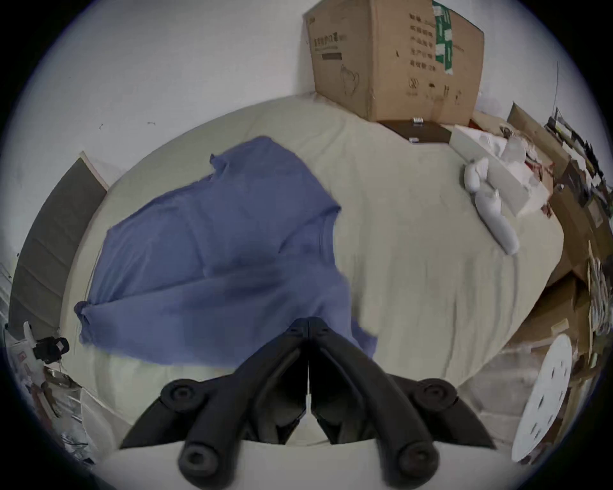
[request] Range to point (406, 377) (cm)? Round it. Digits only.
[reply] 13
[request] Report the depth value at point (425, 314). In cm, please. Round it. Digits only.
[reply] 16
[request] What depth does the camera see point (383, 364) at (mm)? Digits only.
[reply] 143
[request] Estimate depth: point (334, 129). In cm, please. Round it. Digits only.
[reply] 41
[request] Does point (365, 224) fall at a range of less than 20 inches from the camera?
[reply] Yes
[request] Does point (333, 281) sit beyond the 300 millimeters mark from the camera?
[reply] No
